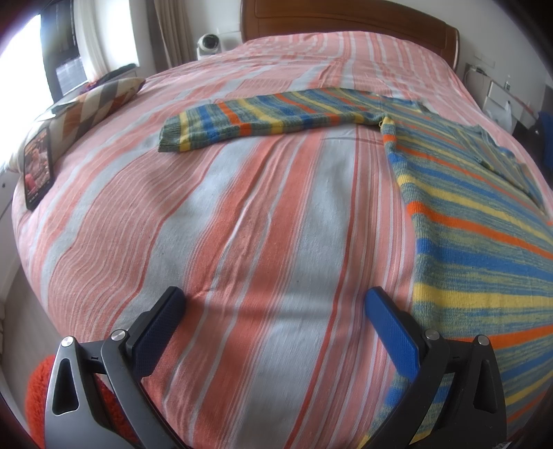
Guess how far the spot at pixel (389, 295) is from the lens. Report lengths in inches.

about 3.5 inches

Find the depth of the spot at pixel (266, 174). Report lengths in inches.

about 5.5 inches

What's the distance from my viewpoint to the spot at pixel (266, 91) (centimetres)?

about 26.3 centimetres

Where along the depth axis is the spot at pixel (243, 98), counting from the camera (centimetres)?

about 24.1 centimetres

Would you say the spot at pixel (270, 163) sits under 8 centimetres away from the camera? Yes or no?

no

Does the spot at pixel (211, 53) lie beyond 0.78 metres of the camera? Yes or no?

yes

